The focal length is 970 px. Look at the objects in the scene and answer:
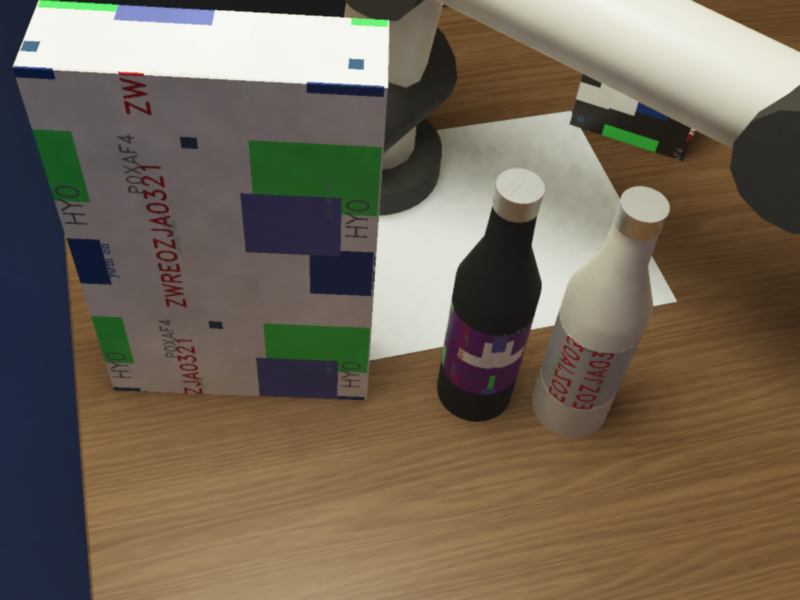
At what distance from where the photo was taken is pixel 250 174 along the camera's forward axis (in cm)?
56.7

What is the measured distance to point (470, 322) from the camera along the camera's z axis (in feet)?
2.18

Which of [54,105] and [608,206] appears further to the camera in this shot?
[608,206]

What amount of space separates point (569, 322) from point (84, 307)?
1.315ft

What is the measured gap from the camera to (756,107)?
0.63m

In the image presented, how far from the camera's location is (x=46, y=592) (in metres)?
1.58

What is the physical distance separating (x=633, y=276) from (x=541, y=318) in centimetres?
20.6

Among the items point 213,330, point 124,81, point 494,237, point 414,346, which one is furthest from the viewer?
point 414,346

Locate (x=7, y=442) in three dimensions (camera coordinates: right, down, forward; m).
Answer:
(-0.705, 0.256, 1.743)

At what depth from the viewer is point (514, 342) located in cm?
68.0

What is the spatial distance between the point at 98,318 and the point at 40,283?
1387 millimetres

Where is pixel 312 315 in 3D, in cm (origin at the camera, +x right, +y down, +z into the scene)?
(-6.1, 1.1, 67.4)

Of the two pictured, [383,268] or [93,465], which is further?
[383,268]

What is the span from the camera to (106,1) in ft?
3.86

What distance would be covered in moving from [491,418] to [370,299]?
0.16 m

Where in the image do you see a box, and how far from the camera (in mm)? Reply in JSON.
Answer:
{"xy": [216, 190], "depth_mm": 577}

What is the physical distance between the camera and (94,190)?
0.58 metres

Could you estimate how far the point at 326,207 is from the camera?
588 mm
